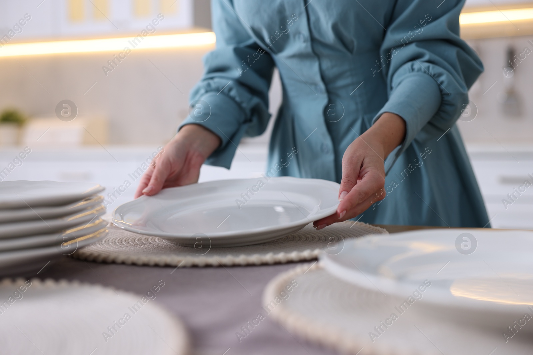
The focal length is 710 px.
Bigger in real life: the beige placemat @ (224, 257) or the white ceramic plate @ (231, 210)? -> The beige placemat wins.
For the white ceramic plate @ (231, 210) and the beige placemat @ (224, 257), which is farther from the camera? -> The white ceramic plate is farther.
